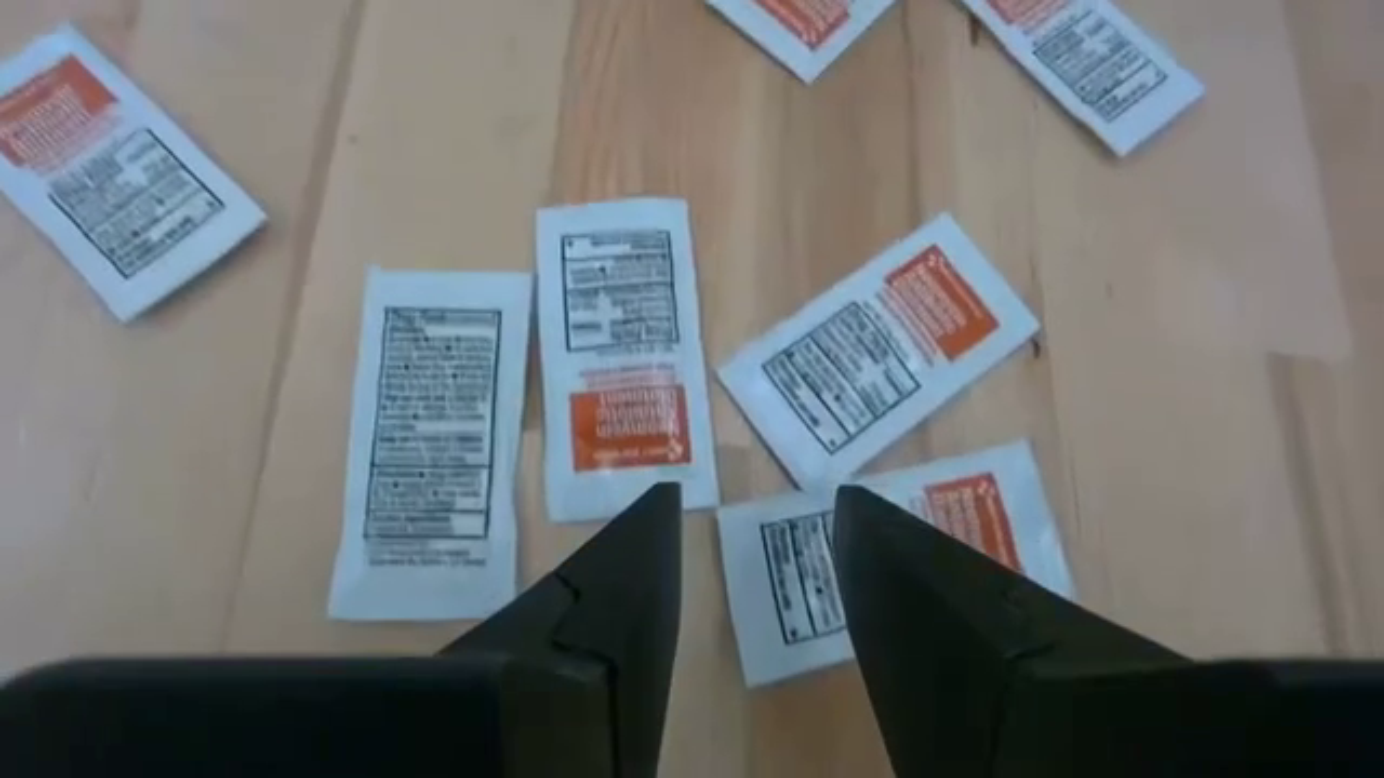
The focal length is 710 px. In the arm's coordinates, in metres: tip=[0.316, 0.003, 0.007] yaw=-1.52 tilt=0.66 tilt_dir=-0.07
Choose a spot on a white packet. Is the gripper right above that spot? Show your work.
White packet: pixel (137, 206)
Going straight down, the gripper lands at: (741, 522)
Gap right in the picture ≈ -0.115 m
Gap up in the picture ≈ 0.057 m
Picture right, in the arm's axes = (cos(yaw), sin(yaw)) = (cos(-1.52), sin(-1.52)) = (0.051, -0.999)
Picture up, in the arm's axes = (-sin(yaw), cos(yaw)) = (0.999, 0.051)
Move = gap right × picture right + gap up × picture up = -0.115 × (0.051, -0.999) + 0.057 × (0.999, 0.051) = (0.051, 0.118) m
New position = tip + move = (0.316, 0.003) + (0.051, 0.118) = (0.367, 0.121) m
Length of the move = √(0.051² + 0.118²) = 0.129 m
Lined up (within 0.02 m)? 0.129 ≥ 0.02, so no
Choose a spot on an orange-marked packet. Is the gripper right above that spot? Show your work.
Orange-marked packet: pixel (628, 409)
Going straight down, the gripper lands at: (741, 522)
Gap right in the picture ≈ -0.022 m
Gap up in the picture ≈ 0.020 m
Picture right, in the arm's axes = (cos(yaw), sin(yaw)) = (cos(-1.52), sin(-1.52)) = (0.051, -0.999)
Picture up, in the arm's axes = (-sin(yaw), cos(yaw)) = (0.999, 0.051)
Move = gap right × picture right + gap up × picture up = -0.022 × (0.051, -0.999) + 0.020 × (0.999, 0.051) = (0.019, 0.023) m
New position = tip + move = (0.316, 0.003) + (0.019, 0.023) = (0.335, 0.026) m
Length of the move = √(0.019² + 0.023²) = 0.030 m
Lined up (within 0.02 m)? 0.030 ≥ 0.02, so no
